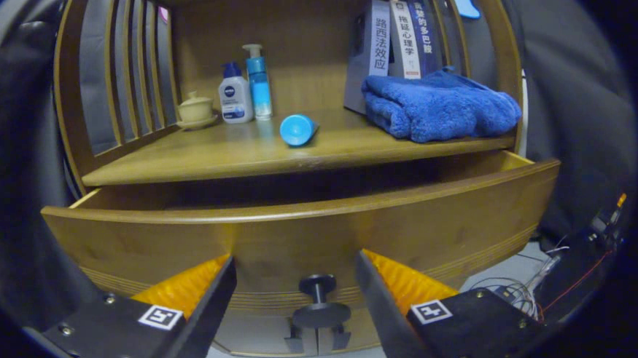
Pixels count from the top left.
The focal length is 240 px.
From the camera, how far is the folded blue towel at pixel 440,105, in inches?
7.9
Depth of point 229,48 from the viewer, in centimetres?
44.0
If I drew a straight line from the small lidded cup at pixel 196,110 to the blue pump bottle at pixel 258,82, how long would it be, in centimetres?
13.7
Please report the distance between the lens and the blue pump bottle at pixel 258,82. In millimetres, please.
416
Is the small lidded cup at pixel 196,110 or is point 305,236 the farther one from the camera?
small lidded cup at pixel 196,110
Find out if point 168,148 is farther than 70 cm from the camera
no
